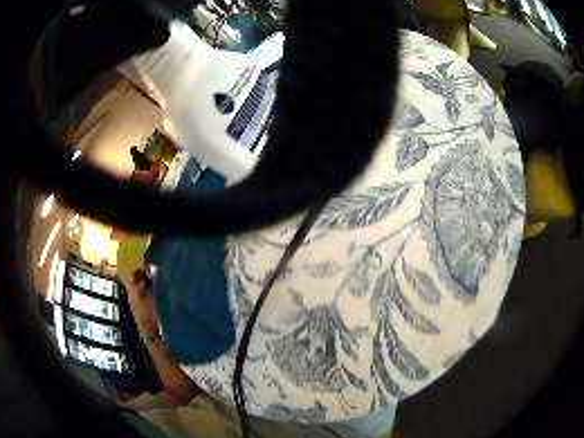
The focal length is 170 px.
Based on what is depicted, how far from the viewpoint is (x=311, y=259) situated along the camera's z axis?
0.151 meters

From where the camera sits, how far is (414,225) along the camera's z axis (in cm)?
10.5

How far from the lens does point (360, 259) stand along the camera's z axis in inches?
4.91

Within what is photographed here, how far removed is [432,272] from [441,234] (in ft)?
0.089

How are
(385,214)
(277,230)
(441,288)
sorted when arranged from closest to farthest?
(441,288) < (385,214) < (277,230)

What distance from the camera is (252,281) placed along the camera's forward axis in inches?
7.29

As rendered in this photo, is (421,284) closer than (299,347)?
Yes

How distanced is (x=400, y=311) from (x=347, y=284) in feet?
0.148

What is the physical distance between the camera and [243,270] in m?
0.199

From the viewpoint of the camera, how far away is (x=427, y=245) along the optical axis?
9.6cm

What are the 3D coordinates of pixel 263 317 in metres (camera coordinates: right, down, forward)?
(-0.029, 0.102, 0.163)

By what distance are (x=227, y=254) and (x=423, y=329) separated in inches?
8.63

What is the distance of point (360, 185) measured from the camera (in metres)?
0.140

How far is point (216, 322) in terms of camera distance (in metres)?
0.183

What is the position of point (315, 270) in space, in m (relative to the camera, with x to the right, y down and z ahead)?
(0.020, 0.045, 0.145)

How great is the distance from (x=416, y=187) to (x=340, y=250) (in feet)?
0.260

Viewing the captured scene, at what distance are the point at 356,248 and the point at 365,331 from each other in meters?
0.065

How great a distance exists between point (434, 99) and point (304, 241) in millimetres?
193

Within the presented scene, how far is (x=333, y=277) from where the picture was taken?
0.134 metres

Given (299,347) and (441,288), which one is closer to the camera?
(441,288)

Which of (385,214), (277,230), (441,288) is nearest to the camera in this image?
(441,288)

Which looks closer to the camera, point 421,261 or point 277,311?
point 421,261

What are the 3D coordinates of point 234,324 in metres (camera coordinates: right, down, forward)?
(-0.065, 0.120, 0.172)
